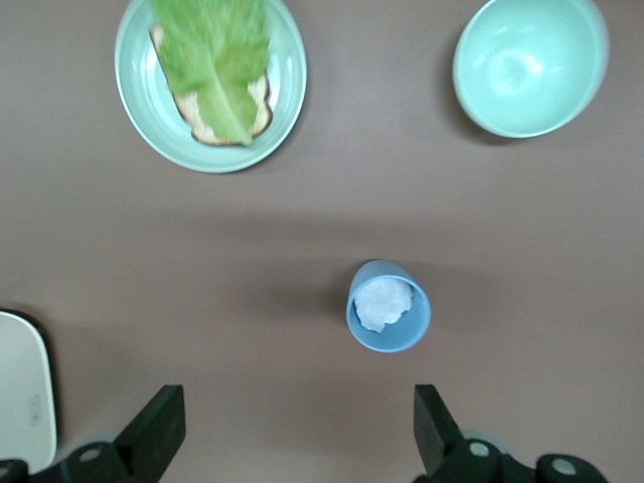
camera image wise should i go up or down to be aiming at the green plate located at (146, 98)
(A) down
(B) up
Answer: B
Along the approach vector, what's the offset from the TCP to the grey-blue cup?
(A) 23.5 cm
(B) 11.4 cm
Answer: A
Would the gripper still be short of the green bowl located at (530, 57) after advancing 18 cm in the direction it points?
(A) Yes
(B) No
Answer: A
Gripper needs to face the green bowl located at (530, 57). What's the shift across and up/down?
(A) right by 22.2 cm, down by 23.5 cm
(B) left by 22.2 cm, down by 23.5 cm
(C) right by 22.2 cm, up by 23.5 cm
(D) left by 22.2 cm, up by 23.5 cm
Answer: C
Along the gripper's axis, how far is the green plate located at (146, 98) ahead of the jaws?
(A) 58.7 cm
(B) 27.5 cm
Answer: B
Is the grey-blue cup on the left or right of the gripper as seen in the photo?
(A) left
(B) right
Answer: B
